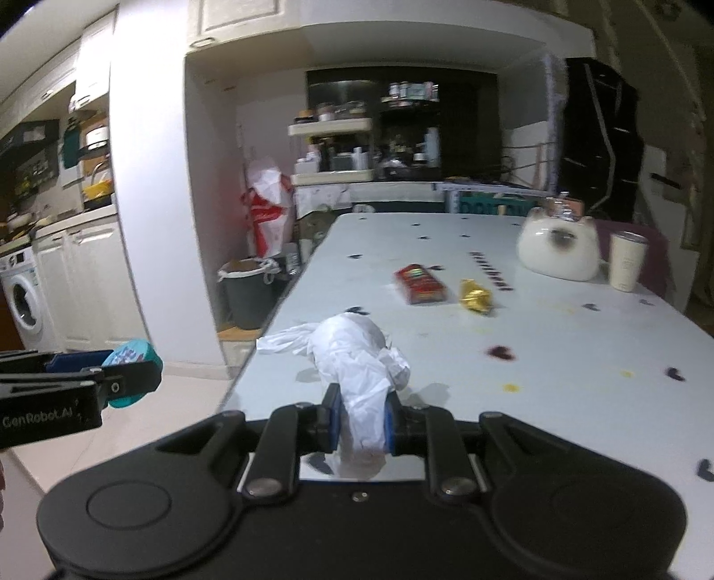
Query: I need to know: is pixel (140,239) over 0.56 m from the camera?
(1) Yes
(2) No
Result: 1
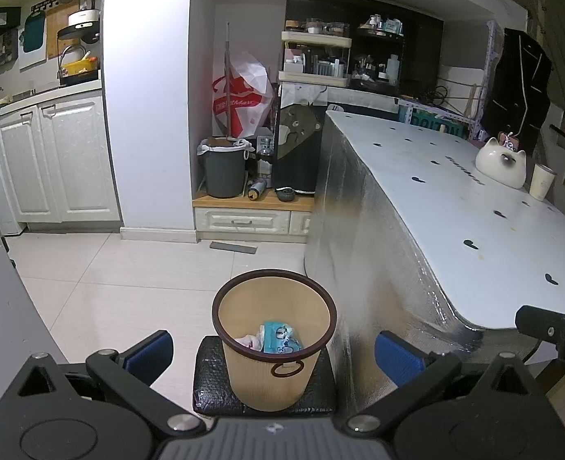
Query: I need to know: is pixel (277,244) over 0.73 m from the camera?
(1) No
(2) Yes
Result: 2
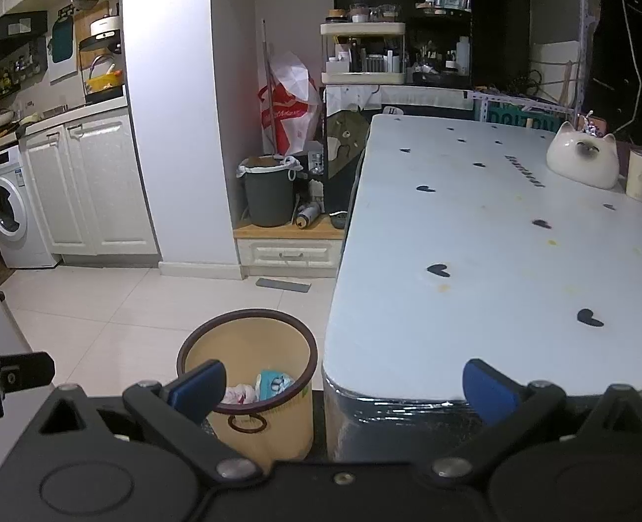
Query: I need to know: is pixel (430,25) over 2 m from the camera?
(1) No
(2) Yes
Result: 1
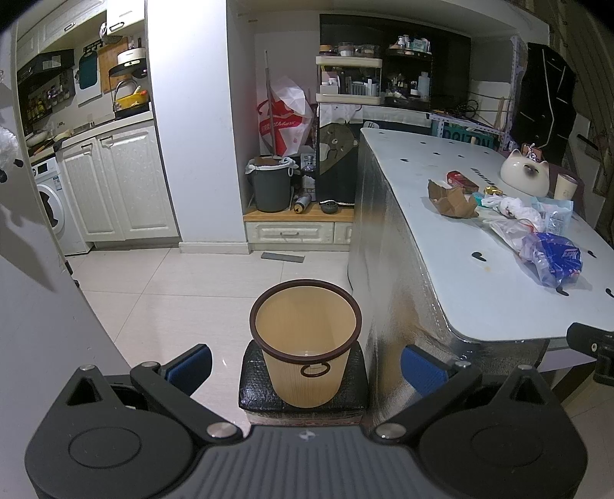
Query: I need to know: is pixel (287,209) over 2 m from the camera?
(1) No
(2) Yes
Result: 1
